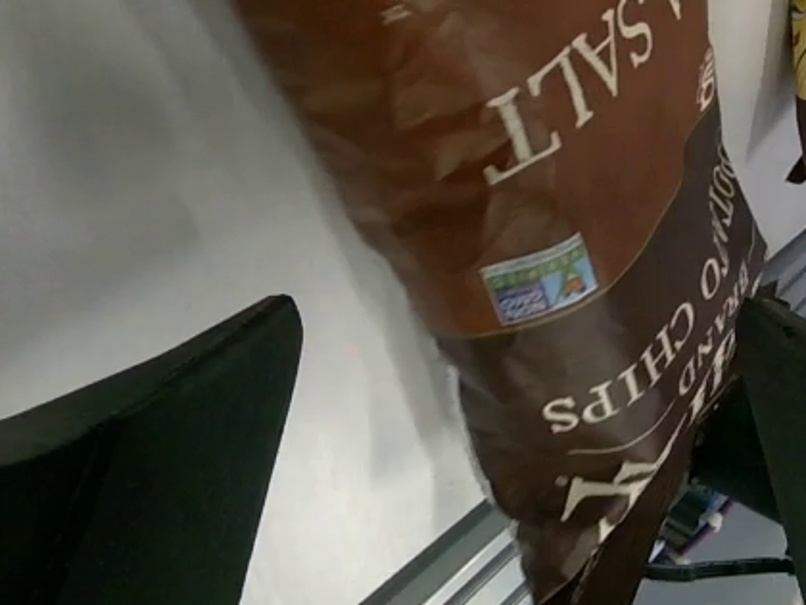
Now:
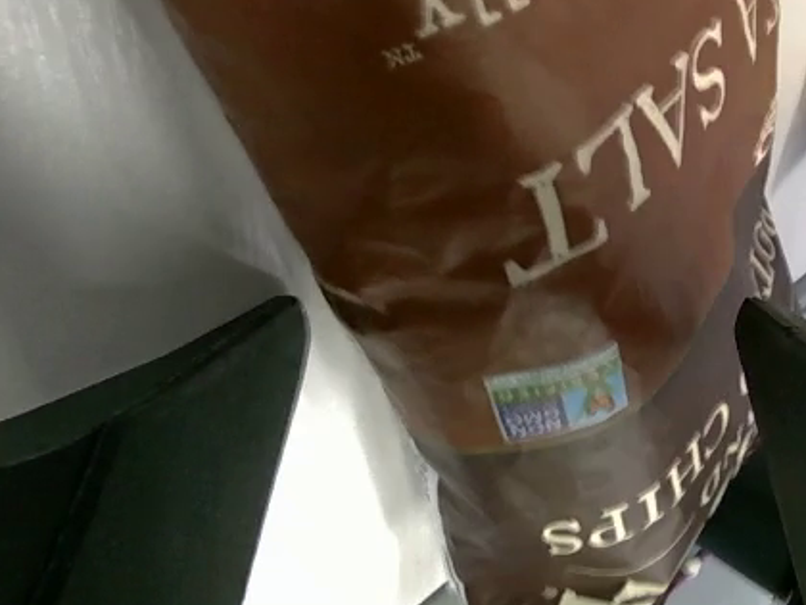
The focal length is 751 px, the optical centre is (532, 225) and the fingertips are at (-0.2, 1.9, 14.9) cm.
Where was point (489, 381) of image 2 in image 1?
[484, 270]
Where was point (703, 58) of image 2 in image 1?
[628, 13]
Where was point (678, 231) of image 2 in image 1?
[621, 147]
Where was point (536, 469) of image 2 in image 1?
[530, 348]
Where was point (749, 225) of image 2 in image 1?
[707, 165]
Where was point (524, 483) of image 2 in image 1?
[523, 362]
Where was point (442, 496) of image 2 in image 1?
[463, 394]
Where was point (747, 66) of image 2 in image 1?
[672, 21]
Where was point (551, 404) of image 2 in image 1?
[534, 287]
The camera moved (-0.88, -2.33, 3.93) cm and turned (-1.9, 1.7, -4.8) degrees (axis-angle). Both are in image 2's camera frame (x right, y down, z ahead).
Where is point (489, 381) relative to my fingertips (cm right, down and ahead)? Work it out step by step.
In image 1: (484, 270)
Lens distortion: small
Corrected for the turn = (484, 270) rotated by (1.9, -1.7, 4.8) degrees = (459, 240)
Shift in y = 240 - 381 = -141 px
Pixels from centre = 240 - 225 = 15 px
Depth = (focal length * move down - pixels from centre * move ahead) / shift = (751 * (-2.33) - 15 * 3.93) / (-141) = (-1749.83 - 58.95) / (-141) = -1808.78 / (-141) = 12.8 cm
Right of the camera = (x - centre x) * depth / focal length = (489 - 532) * 12.8 / 751 = -0.7 cm
Down from the camera = (y - centre y) * depth / focal length = (381 - 225) * 12.8 / 751 = 2.7 cm
From the fingertips = (right, down, depth) - fingertips = (-0.7, 2.7, 12.8) - (-0.2, 1.9, 14.9) = (-0.5, 0.8, -2.1) cm
If I closed now, would that point be between the fingertips? maybe
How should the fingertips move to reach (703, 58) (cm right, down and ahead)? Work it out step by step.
In image 1: (628, 13)
Lens distortion: small
Corrected for the turn = (628, 13) rotated by (1.9, -1.7, 4.8) degrees = (625, -5)
Shift in x = 625 - 703 = -78 px
Pixels from centre = 625 - 532 = 93 px
Depth = (focal length * move right - pixels from centre * move ahead) / shift = (751 * (-0.88) - 93 * 3.93) / (-78) = (-660.88 - 365.49) / (-78) = -1026.37 / (-78) = 13.2 cm
Right of the camera = (x - centre x) * depth / focal length = (703 - 532) * 13.2 / 751 = 3.0 cm
Down from the camera = (y - centre y) * depth / focal length = (58 - 225) * 13.2 / 751 = -2.9 cm
From the fingertips = (right, down, depth) - fingertips = (3.0, -2.9, 13.2) - (-0.2, 1.9, 14.9) = (3.2, -4.8, -1.7) cm
If I closed now, would that point be between the fingertips? no
